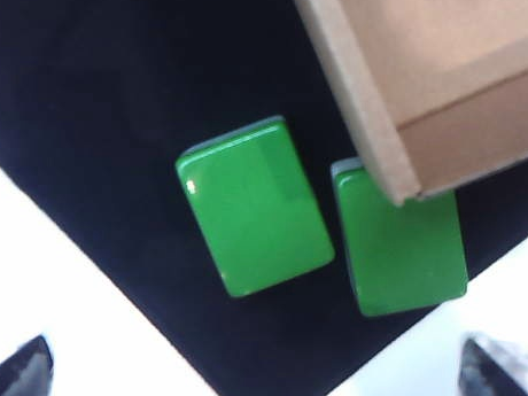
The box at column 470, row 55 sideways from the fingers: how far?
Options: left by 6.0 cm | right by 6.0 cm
right by 6.0 cm
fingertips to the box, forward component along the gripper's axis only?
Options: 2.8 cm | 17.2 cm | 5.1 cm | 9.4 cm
9.4 cm
